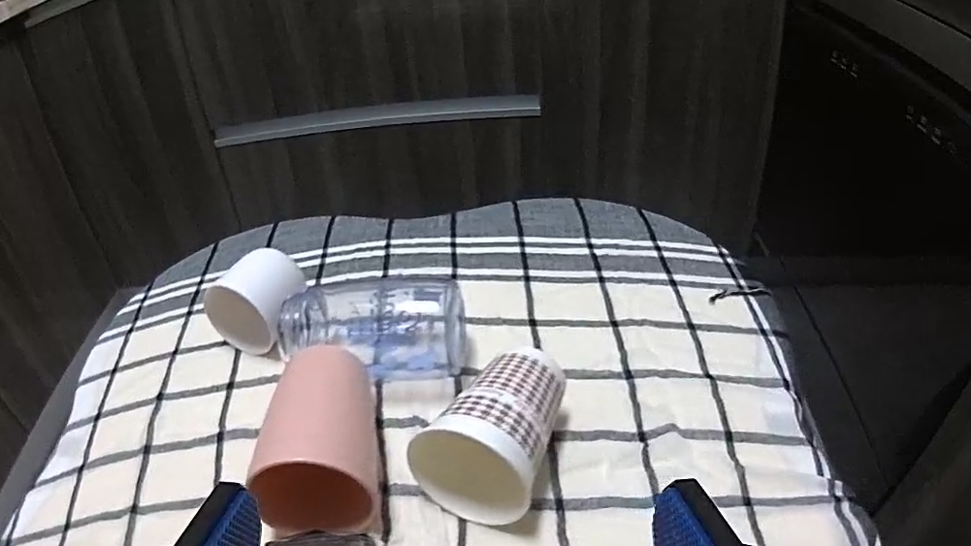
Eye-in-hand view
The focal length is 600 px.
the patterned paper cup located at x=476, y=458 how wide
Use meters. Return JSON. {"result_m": 0.059}
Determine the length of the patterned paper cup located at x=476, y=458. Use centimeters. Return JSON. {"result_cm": 10.6}
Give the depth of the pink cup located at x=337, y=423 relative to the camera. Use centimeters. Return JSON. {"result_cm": 32.4}
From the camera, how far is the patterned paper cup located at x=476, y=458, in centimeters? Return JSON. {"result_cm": 30.9}
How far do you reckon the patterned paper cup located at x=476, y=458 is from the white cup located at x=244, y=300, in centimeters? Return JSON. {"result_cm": 22.3}
